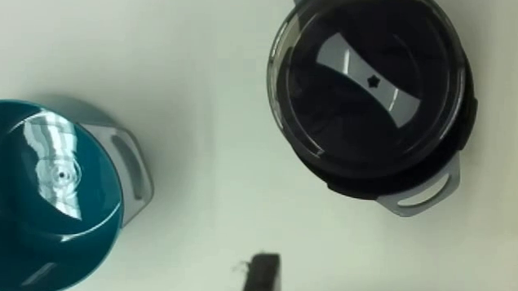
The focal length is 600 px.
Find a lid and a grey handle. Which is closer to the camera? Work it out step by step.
Lid: at (366, 70), depth: about 32.5 cm
Grey handle: at (388, 200), depth: about 36.2 cm
Comparison: 32.5 < 36.2
Answer: lid
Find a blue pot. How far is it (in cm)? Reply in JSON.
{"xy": [25, 188], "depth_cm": 41.2}
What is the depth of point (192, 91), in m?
0.413
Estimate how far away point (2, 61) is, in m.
0.397
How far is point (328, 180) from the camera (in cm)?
35.3
